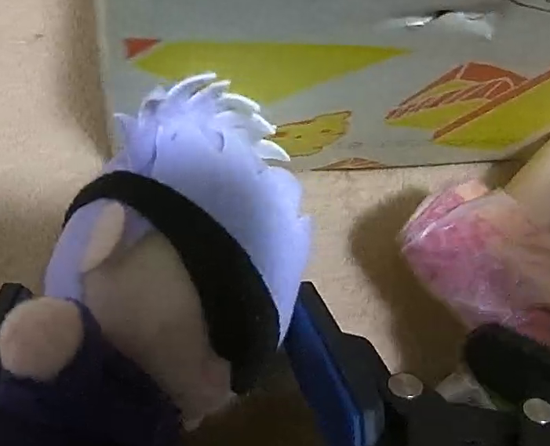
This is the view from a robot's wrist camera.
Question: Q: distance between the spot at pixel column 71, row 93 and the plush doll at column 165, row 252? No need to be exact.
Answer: ~10 cm.

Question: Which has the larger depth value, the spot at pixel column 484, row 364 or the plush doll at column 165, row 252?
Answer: The spot at pixel column 484, row 364.

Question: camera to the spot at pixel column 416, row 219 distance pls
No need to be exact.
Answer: ~13 cm.

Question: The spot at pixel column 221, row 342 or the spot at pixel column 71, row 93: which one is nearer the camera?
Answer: The spot at pixel column 221, row 342.

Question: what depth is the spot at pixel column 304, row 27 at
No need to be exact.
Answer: ~9 cm.

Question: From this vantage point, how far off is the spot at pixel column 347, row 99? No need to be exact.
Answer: ~12 cm.

